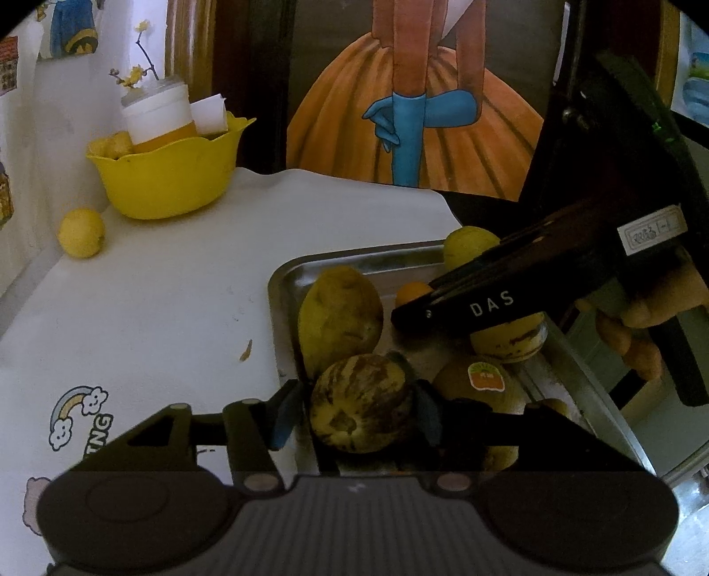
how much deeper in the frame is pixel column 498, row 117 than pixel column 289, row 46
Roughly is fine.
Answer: Around 128 mm
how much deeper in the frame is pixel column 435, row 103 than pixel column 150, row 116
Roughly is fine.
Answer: Around 346 mm
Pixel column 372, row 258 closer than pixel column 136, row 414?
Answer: No
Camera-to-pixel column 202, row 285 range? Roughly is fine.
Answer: Around 256 mm
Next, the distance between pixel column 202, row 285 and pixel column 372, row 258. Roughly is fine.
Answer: Around 149 mm
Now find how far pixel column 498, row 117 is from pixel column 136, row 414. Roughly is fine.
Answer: Around 828 mm
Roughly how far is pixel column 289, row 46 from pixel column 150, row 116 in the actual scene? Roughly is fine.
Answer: Around 407 mm
